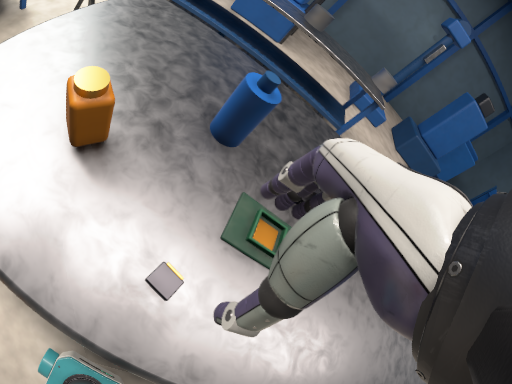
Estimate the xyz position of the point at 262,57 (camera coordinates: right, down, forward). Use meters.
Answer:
(0.067, -1.385, 2.309)

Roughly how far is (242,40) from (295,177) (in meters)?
2.630

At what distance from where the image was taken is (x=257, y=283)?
0.517 metres

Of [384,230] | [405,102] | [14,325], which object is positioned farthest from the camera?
[405,102]

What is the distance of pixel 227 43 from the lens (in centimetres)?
90.2

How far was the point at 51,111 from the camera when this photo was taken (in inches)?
15.36

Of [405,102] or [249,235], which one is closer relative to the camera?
[249,235]

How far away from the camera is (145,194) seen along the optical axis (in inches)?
18.06

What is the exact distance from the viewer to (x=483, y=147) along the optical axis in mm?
6132

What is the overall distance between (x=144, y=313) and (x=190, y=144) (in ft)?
1.273

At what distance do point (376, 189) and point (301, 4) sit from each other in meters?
4.241

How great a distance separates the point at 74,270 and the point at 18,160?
9.51 inches

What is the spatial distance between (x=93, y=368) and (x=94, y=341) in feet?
2.235

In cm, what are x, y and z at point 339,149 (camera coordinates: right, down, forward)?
(3.7, -1.9, 10.6)

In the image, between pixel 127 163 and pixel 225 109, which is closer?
pixel 127 163

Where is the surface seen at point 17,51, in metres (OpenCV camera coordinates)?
(-0.628, -0.370, 0.360)

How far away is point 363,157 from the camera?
9.1cm

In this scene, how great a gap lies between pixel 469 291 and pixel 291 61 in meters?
3.132

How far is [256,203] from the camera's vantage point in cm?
59.9

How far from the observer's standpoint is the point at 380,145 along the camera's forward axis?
406.5 cm

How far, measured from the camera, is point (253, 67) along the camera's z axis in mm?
919

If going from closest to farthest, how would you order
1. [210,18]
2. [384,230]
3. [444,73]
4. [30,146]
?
[384,230]
[30,146]
[210,18]
[444,73]
